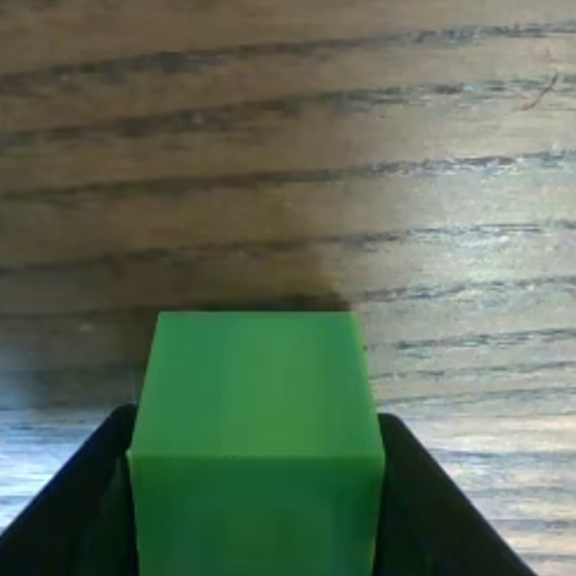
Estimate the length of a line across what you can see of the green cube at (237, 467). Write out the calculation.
Actual span ≈ 2.6 cm
Endpoints: (131, 467), (383, 467)
Apparent span = 383 - 131 = 252 px
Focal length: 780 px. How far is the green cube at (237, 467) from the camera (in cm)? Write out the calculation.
Depth = focal length × actual span / apparent span = 780 × 2.6 / 252 = 8.0 cm
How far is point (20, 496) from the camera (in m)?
0.117
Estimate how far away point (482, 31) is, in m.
0.090
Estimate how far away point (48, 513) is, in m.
0.074
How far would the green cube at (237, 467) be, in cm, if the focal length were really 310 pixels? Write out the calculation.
Depth = focal length × actual span / apparent span = 310 × 2.6 / 252 = 3.2 cm
